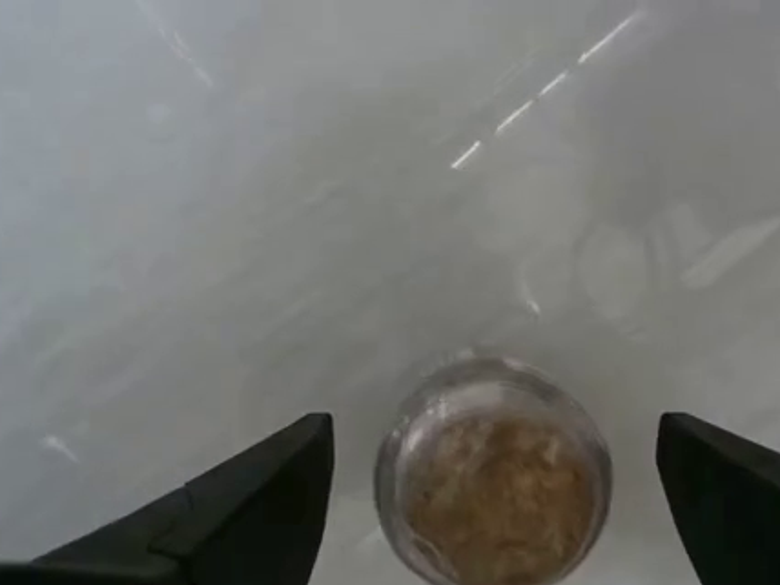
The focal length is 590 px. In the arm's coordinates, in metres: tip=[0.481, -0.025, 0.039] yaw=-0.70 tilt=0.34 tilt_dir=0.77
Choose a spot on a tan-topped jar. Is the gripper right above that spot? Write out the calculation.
Tan-topped jar: at (492, 478)
Spot straight below the gripper: (498, 437)
Gap right in the image ~ -0.003 m
Gap up in the image ~ -0.004 m
Image right, in the arm's axes = (cos(yaw), sin(yaw)) = (cos(-0.70), sin(-0.70)) = (0.765, -0.644)
Image up, in the arm's axes = (-sin(yaw), cos(yaw)) = (0.644, 0.765)
Move = gap right * image right + gap up * image up = -0.003 * (0.765, -0.644) + (-0.004) * (0.644, 0.765) = (-0.005, -0.001) m
New position = tip + move = (0.481, -0.025) + (-0.005, -0.001) = (0.476, -0.026) m
Distance to move = sqrt((-0.005)**2 + (-0.001)**2) = 0.005 m
Lined up (within 0.02 m)? 0.005 < 0.02, so yes
